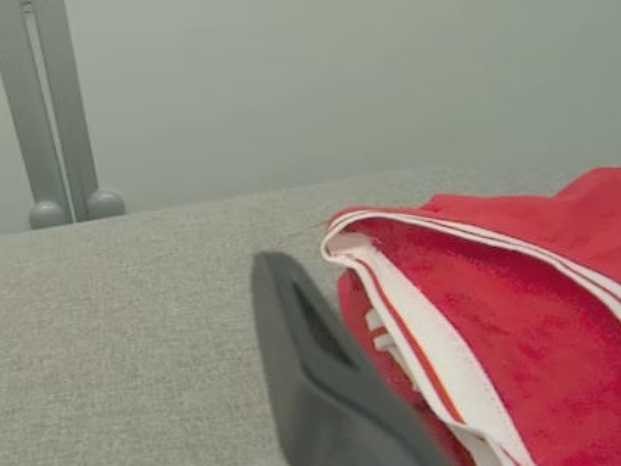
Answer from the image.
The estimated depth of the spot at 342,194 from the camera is 48.8 centimetres.
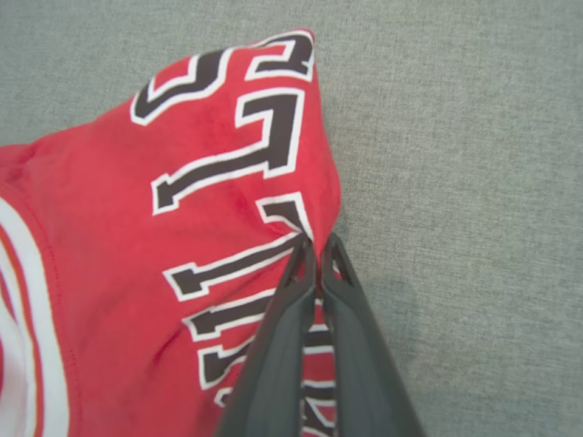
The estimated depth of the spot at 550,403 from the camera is 12.0 centimetres.
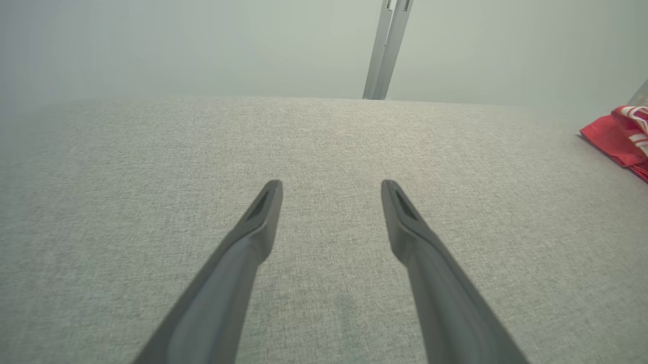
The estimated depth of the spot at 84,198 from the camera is 17.7 centimetres.
